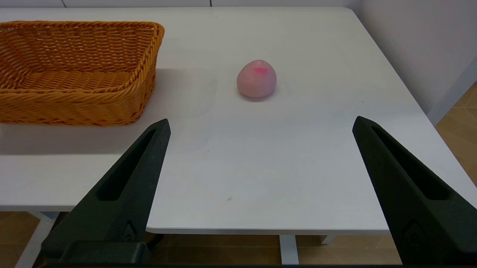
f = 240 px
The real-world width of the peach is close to 6.2 centimetres.
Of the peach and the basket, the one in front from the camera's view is the peach.
